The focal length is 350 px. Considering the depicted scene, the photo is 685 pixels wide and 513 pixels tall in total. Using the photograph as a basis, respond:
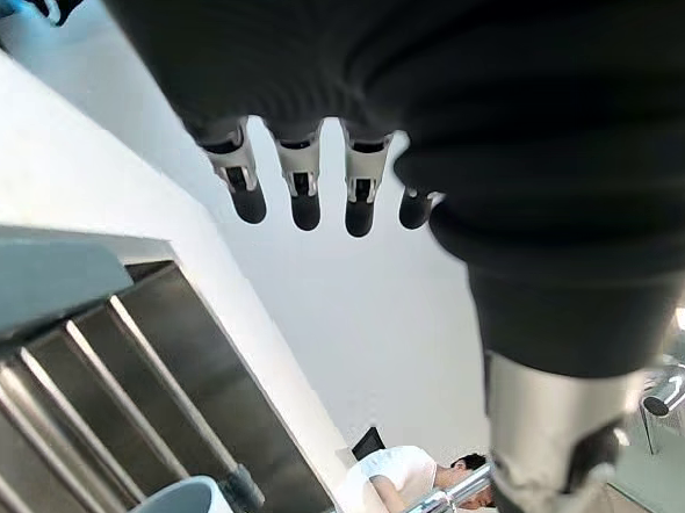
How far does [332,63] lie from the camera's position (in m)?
0.064

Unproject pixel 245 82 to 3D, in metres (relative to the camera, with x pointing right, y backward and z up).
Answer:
(-0.020, -0.074, 0.035)

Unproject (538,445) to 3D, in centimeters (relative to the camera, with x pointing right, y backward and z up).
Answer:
(5.9, -10.2, -5.7)

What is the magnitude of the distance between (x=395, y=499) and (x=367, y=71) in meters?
1.421

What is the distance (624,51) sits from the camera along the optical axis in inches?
1.74

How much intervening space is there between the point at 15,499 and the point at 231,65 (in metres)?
0.264

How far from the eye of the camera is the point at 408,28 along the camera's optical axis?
5.2cm

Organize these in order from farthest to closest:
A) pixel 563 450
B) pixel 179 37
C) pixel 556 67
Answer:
pixel 563 450 → pixel 179 37 → pixel 556 67

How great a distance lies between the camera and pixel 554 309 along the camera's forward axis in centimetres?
7.0

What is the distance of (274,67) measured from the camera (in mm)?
69

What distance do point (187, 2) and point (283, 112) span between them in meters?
0.026

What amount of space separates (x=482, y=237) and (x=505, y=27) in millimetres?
32

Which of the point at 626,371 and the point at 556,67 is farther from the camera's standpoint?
the point at 626,371

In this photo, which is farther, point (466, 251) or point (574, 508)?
point (574, 508)

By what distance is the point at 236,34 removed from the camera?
0.207ft

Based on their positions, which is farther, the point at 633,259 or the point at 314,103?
the point at 314,103

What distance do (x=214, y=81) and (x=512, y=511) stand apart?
170 millimetres

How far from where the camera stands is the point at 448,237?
0.237ft

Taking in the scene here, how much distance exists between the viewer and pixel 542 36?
0.151 feet

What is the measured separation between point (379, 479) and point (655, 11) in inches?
56.47

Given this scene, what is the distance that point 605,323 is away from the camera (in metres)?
0.068

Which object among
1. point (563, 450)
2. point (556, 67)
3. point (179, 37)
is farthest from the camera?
point (563, 450)

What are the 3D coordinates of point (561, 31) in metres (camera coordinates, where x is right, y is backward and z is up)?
(0.029, -0.045, 0.029)
